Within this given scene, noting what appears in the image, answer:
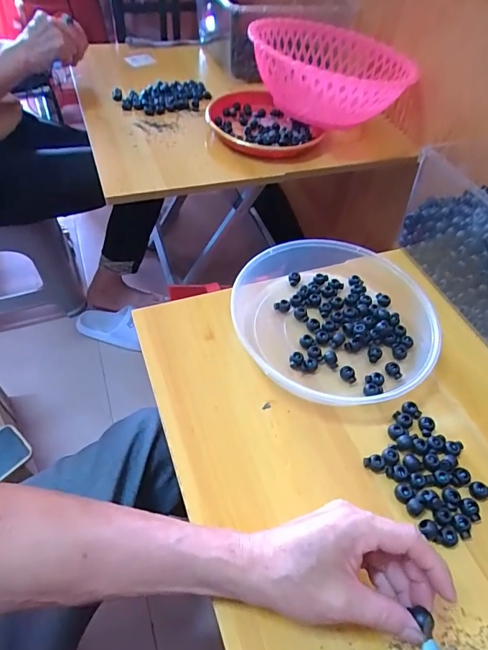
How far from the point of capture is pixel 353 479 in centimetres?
39.3

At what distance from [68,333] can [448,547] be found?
0.99 m

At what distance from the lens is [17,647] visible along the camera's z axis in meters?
0.40

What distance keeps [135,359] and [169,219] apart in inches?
17.62

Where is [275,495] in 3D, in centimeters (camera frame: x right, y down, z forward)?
(2.9, 15.8, 38.7)

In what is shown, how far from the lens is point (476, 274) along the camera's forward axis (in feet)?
1.62

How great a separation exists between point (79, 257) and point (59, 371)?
0.43m

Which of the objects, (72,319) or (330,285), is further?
(72,319)

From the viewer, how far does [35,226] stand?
89.4 centimetres

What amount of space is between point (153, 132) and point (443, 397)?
2.144 ft

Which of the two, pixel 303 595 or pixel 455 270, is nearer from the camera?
pixel 303 595

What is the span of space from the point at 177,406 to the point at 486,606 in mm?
314

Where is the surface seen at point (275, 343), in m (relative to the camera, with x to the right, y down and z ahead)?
(0.036, 0.021, 0.475)

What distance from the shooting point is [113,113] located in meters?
0.81

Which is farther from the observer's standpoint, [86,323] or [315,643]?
[86,323]

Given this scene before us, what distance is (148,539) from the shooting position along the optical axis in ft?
0.98

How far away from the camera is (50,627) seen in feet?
1.36

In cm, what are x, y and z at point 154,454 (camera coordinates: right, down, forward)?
(-11.8, 17.1, 54.9)

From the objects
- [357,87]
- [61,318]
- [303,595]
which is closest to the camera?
[303,595]

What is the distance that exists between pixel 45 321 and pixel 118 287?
0.667 ft

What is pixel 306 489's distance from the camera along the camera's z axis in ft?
1.28

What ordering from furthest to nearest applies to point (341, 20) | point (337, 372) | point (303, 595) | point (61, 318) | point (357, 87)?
point (61, 318), point (341, 20), point (357, 87), point (337, 372), point (303, 595)

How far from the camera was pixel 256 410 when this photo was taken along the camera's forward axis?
429 millimetres
